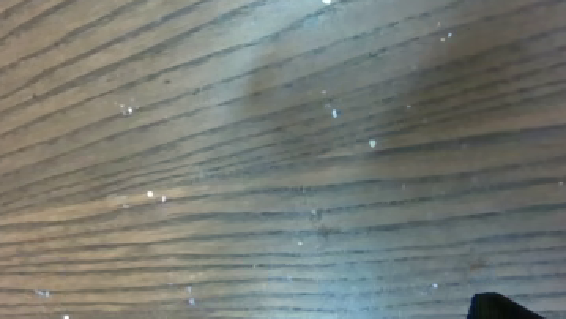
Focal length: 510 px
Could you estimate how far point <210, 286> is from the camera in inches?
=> 8.6 in.
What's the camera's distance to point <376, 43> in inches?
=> 6.8 in.
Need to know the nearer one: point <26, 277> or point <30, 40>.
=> Point <30, 40>.
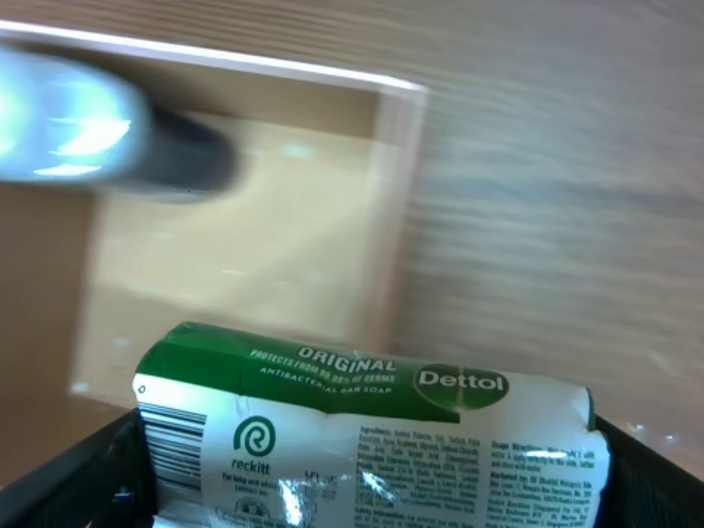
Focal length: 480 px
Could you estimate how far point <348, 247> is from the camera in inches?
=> 10.2 in.
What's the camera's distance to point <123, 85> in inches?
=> 6.6 in.
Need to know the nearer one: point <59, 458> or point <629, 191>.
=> Point <59, 458>.
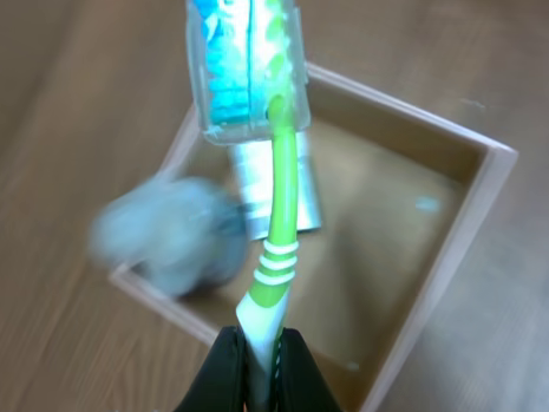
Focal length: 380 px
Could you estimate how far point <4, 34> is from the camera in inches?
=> 17.4 in.
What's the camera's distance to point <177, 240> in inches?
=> 8.9 in.
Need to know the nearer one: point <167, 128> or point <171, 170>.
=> Point <171, 170>.
